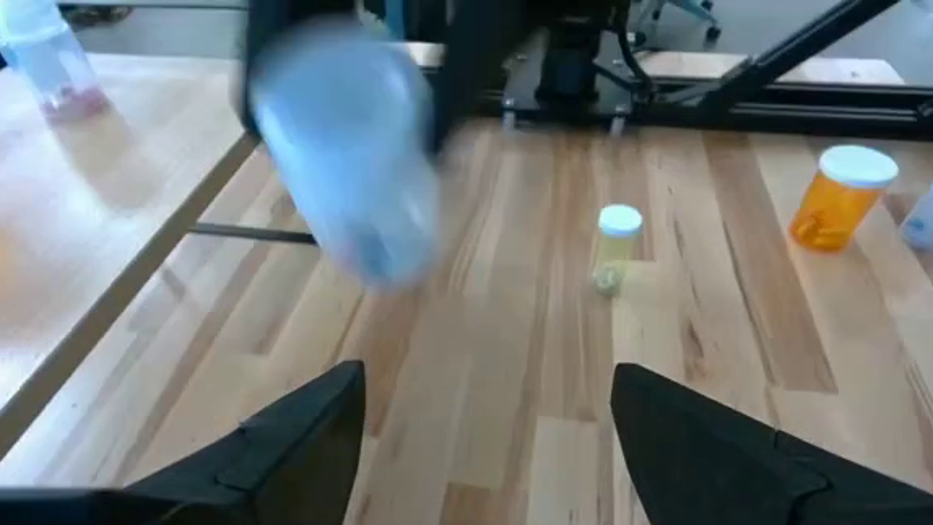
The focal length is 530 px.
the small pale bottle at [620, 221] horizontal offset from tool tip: right: 9 cm
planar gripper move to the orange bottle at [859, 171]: right: 26 cm; up: 2 cm
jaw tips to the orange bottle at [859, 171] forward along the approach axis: 26 cm
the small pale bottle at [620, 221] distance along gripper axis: 23 cm
